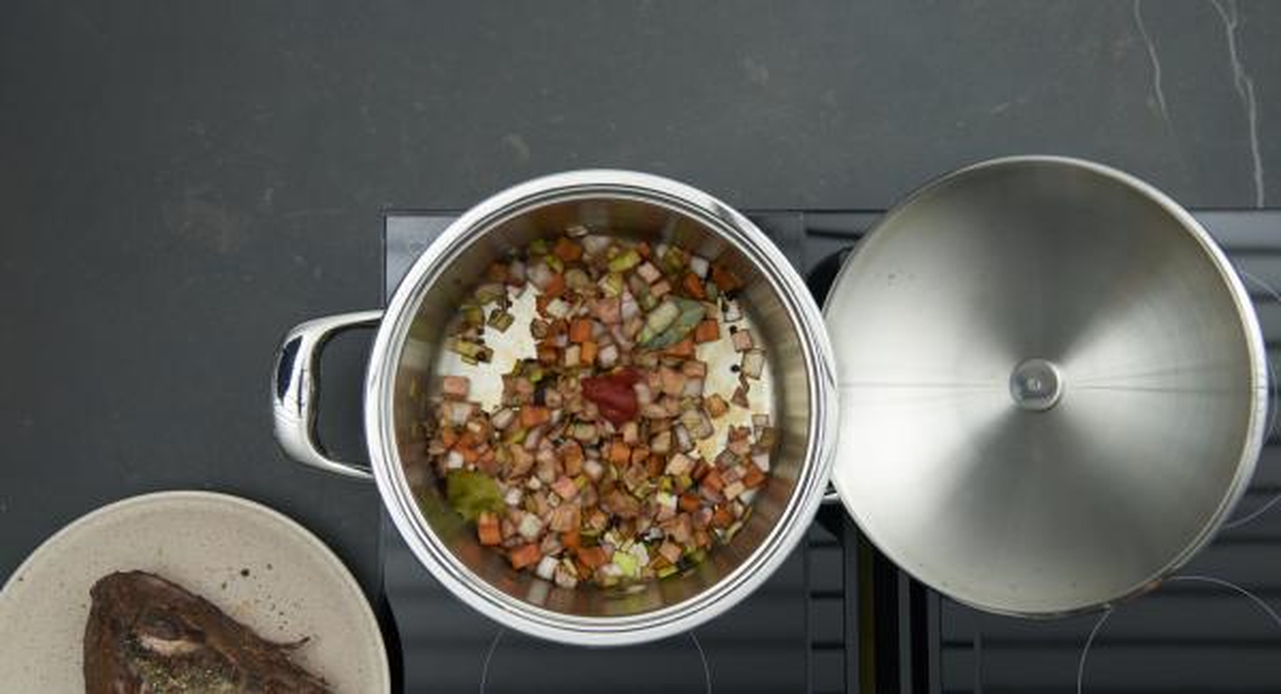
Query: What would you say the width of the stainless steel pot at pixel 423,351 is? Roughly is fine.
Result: Somewhere near 26cm.
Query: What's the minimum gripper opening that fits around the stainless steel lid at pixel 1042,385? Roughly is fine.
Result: Around 25cm, I'd say.
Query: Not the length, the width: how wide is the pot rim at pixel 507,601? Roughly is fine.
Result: I'd say 25cm.
